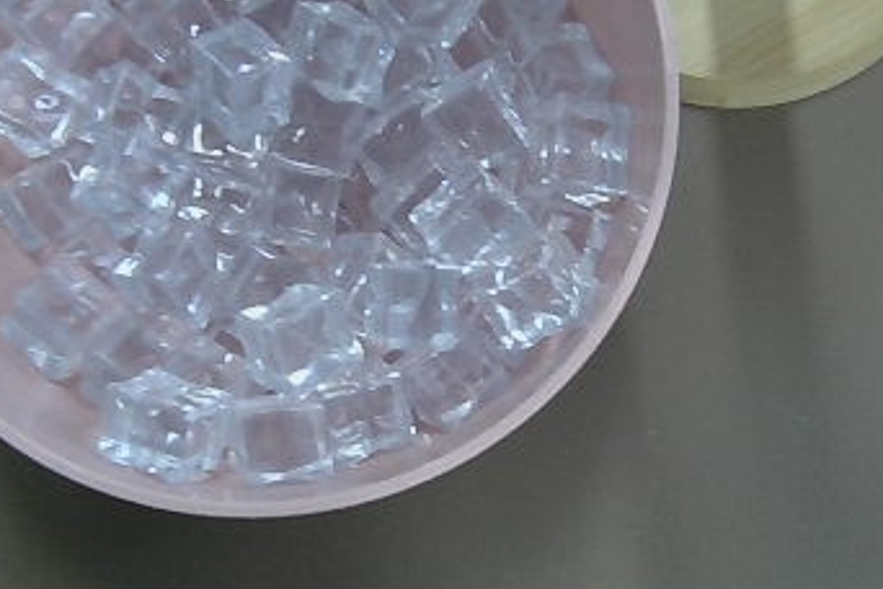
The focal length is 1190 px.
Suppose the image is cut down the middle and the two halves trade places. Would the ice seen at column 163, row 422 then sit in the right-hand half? yes
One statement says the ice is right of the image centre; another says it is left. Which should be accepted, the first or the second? the second
